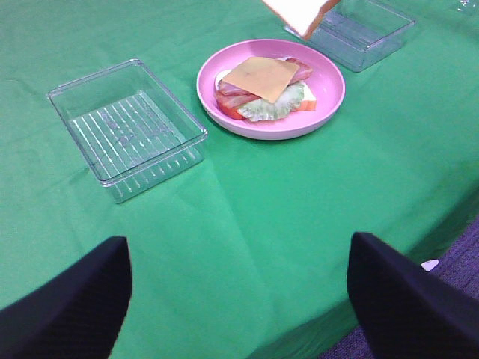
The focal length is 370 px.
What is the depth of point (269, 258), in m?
0.384
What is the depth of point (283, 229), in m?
0.406
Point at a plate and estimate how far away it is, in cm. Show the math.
Pixel: (325, 81)
Edges: (197, 89), (344, 89)
Size in pixels = 344 - 197 = 147 px
Physical size ≈ 20.7 cm
Distance = focal length × physical size / size in pixels = 370 × 20.7 / 147 = 52.1 cm
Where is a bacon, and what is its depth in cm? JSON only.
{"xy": [227, 89], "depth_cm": 50.9}
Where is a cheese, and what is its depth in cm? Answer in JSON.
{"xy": [263, 76], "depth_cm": 52.6}
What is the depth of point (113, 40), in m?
0.655
